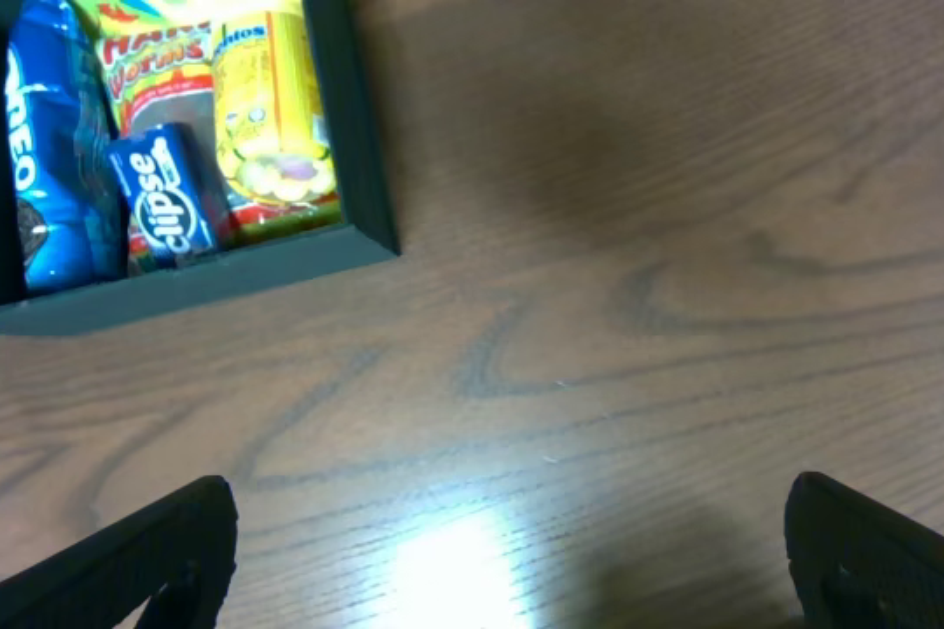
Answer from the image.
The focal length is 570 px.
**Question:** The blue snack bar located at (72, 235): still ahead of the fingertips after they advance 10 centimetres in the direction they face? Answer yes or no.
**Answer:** yes

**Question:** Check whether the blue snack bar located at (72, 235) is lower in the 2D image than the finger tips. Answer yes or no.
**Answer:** no

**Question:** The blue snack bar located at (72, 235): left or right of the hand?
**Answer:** left

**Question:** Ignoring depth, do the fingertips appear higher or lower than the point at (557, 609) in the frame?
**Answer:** higher

